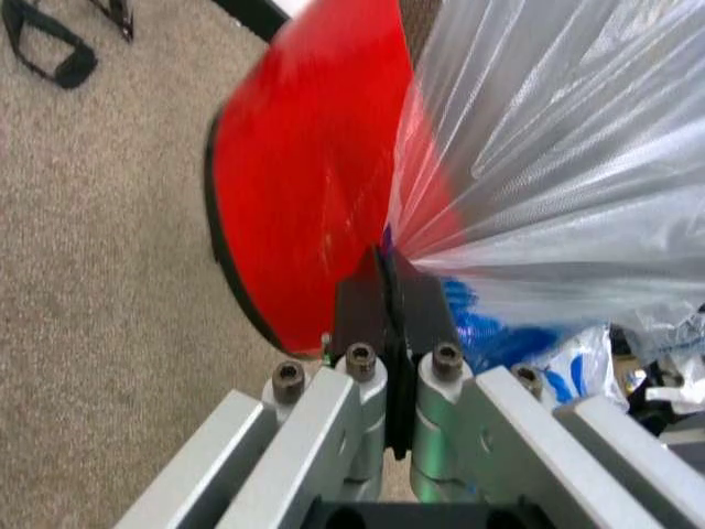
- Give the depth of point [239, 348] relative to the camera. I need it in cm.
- 39.1 centimeters
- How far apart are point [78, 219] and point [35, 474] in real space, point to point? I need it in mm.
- 148 millimeters
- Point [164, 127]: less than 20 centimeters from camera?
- no
